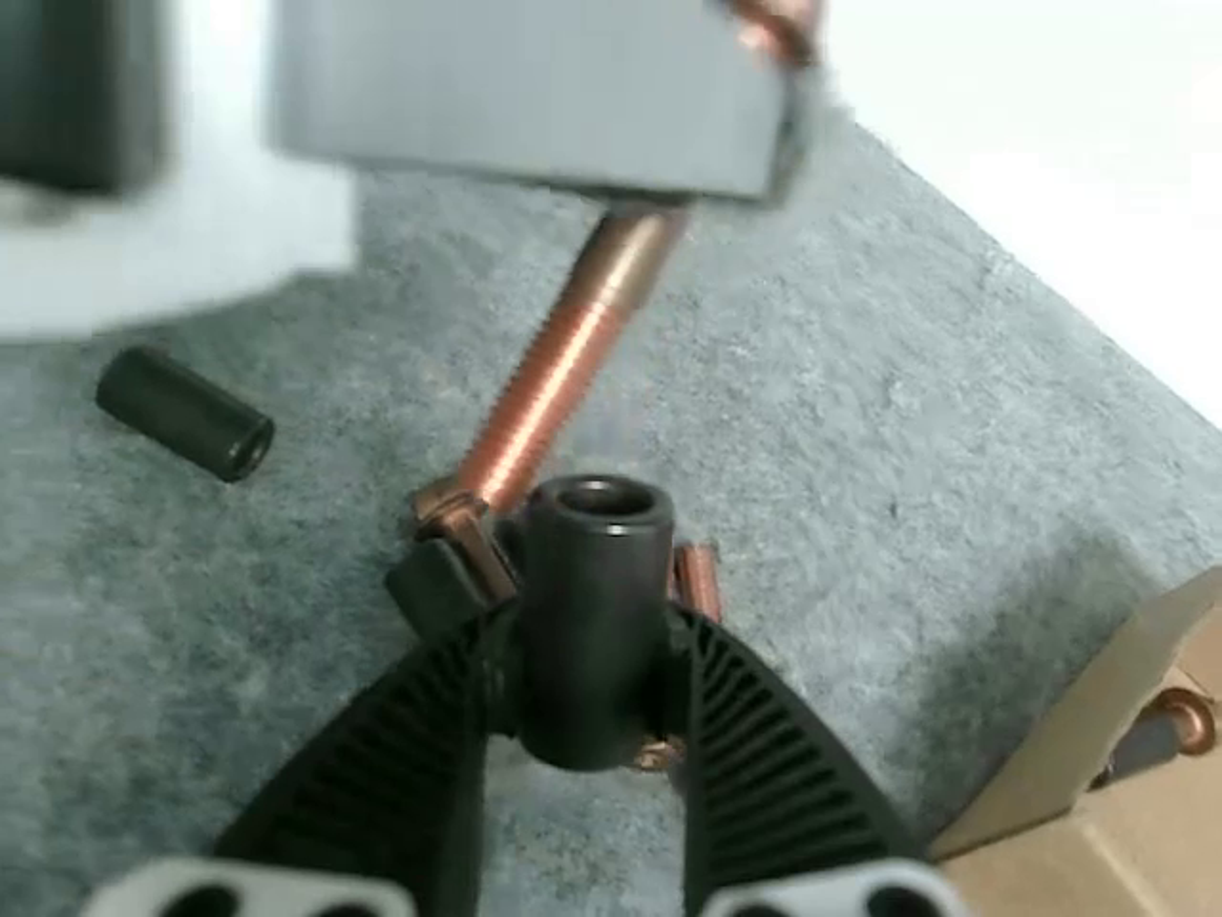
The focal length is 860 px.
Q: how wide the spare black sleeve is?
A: approximately 1.8 cm
